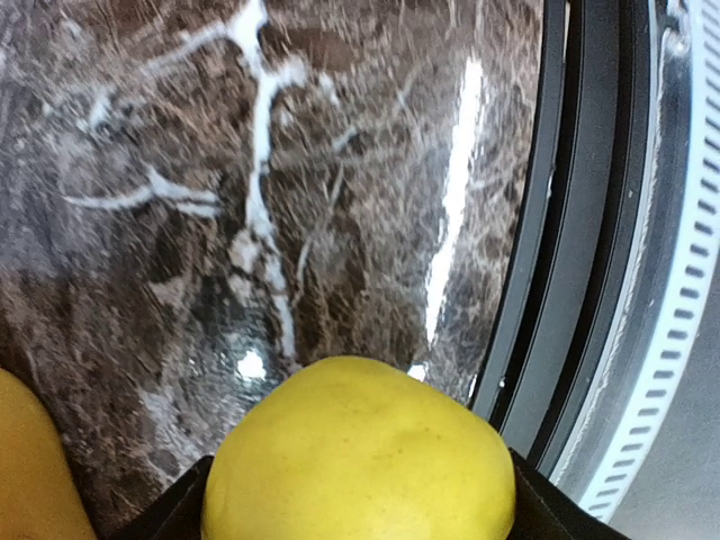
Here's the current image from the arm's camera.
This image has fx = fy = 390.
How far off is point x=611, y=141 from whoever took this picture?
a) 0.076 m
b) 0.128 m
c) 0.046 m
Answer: b
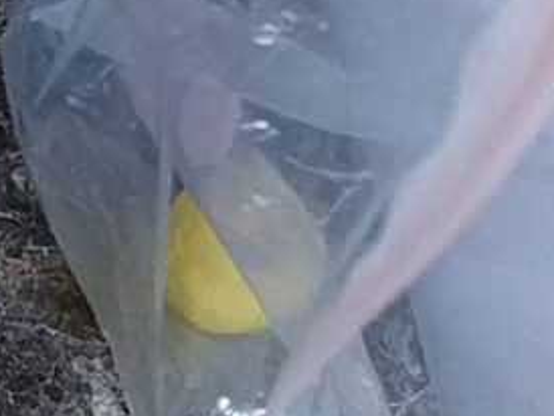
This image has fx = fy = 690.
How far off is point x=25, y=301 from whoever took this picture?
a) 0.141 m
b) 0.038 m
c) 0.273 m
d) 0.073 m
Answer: c
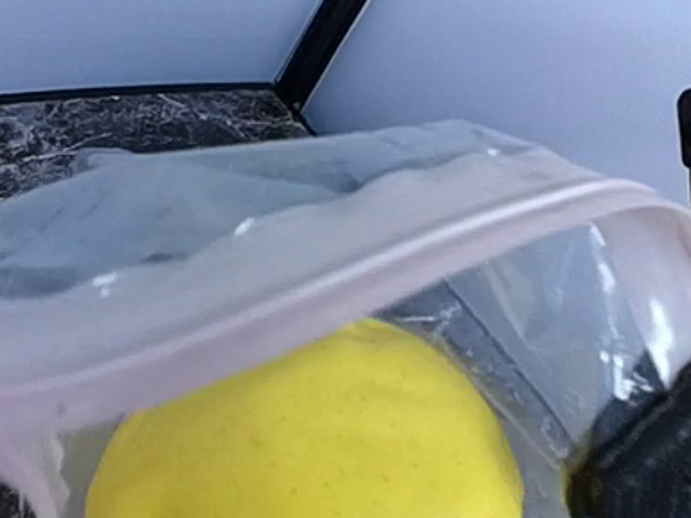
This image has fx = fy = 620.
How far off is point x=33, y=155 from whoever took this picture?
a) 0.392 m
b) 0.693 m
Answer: a
